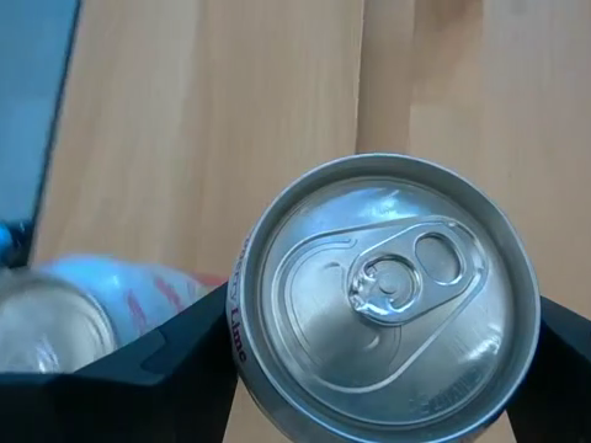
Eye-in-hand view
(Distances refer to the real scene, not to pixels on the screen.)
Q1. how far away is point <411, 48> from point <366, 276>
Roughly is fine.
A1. 0.26 metres

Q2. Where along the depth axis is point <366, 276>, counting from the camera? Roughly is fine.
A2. 0.08 metres

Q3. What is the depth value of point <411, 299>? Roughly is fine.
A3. 0.08 metres

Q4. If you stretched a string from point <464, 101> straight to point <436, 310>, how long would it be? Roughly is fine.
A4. 0.24 metres

